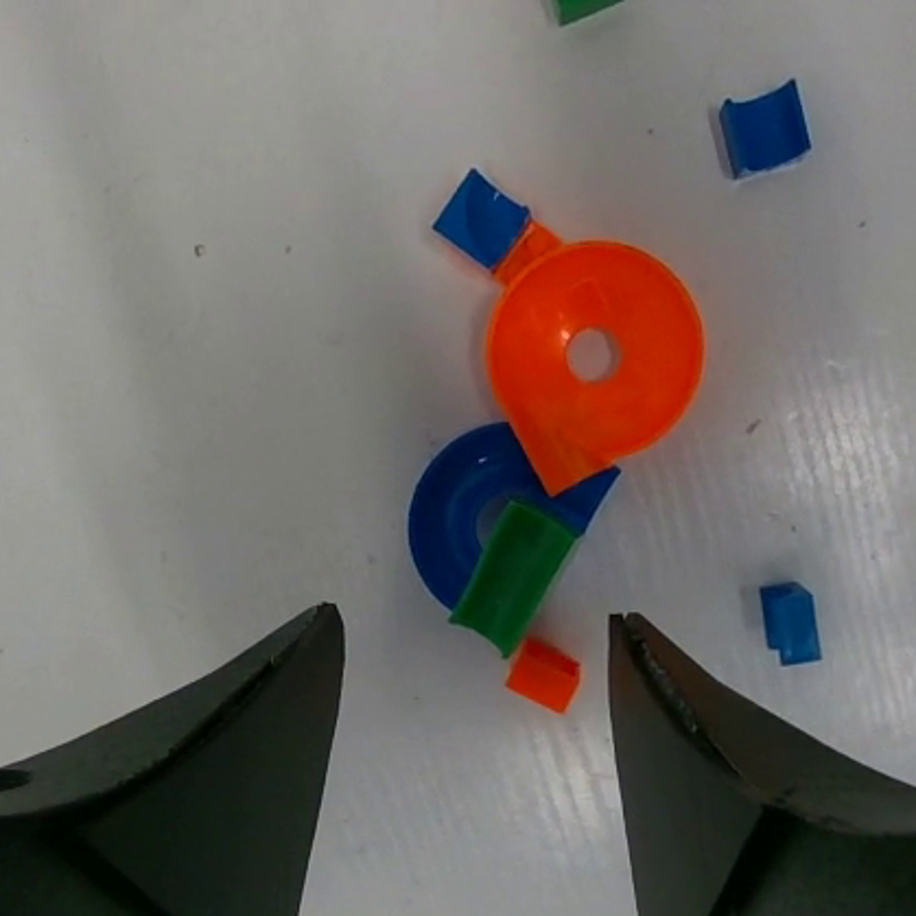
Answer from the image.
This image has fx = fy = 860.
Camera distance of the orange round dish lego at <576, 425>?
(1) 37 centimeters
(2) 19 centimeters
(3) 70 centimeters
(2) 19 centimeters
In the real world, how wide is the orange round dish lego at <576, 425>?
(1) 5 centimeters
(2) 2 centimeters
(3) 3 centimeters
(1) 5 centimeters
